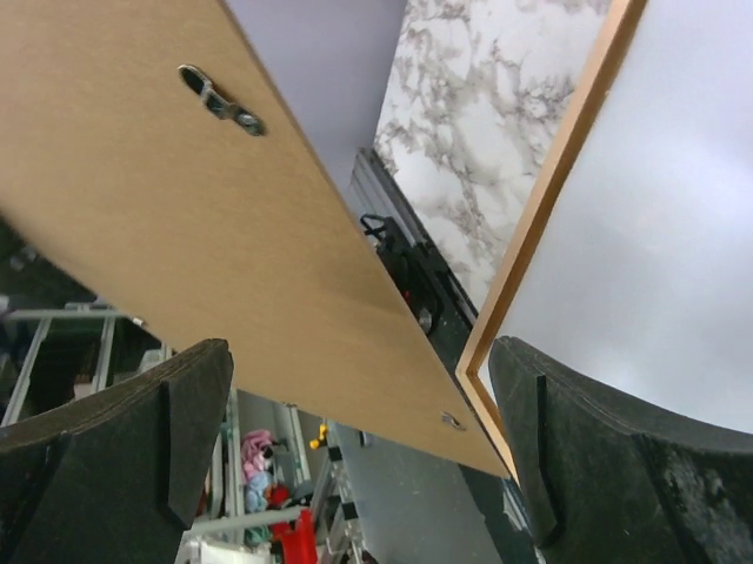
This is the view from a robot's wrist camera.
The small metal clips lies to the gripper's left.
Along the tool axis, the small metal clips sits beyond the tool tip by 1.2 inches.
